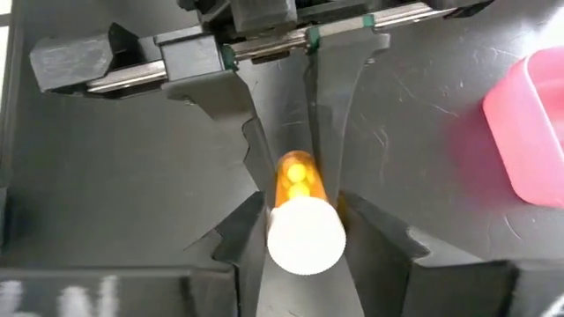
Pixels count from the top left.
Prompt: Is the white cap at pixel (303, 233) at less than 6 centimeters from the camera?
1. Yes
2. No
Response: 2

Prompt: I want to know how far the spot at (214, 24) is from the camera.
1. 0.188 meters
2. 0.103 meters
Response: 2

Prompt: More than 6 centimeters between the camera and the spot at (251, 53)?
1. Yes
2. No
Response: 1

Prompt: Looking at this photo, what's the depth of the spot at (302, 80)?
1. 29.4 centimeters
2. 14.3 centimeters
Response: 1

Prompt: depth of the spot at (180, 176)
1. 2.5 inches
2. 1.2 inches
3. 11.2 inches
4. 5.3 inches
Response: 3

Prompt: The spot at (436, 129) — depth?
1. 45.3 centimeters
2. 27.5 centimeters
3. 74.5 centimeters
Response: 2

